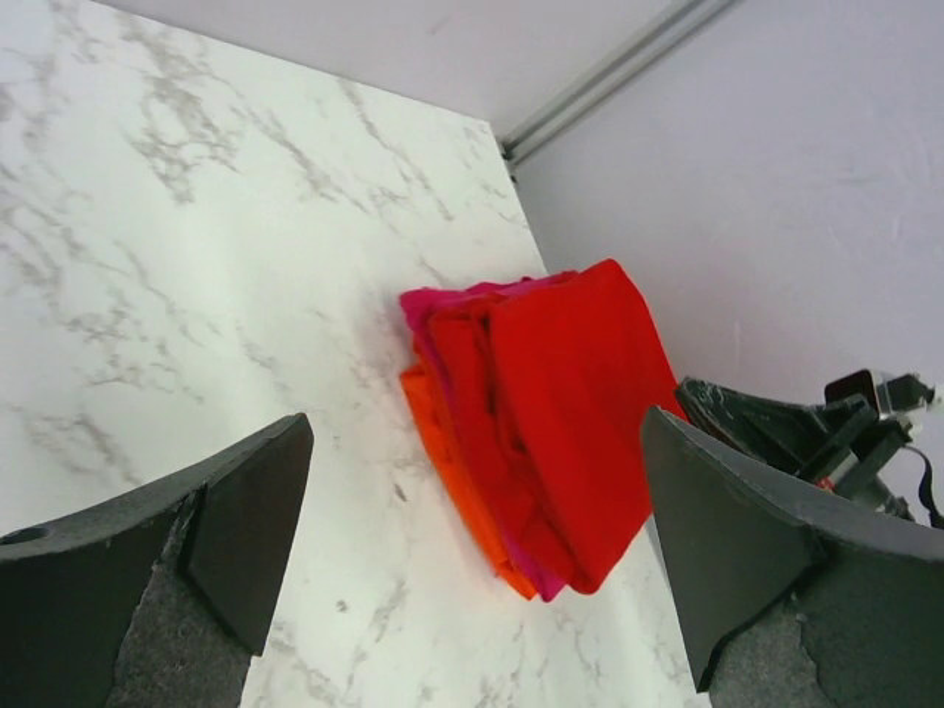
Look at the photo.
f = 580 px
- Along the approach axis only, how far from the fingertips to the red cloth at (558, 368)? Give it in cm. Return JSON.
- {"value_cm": 18.3}
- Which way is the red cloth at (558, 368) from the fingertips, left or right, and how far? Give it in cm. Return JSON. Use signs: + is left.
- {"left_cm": -5.9}
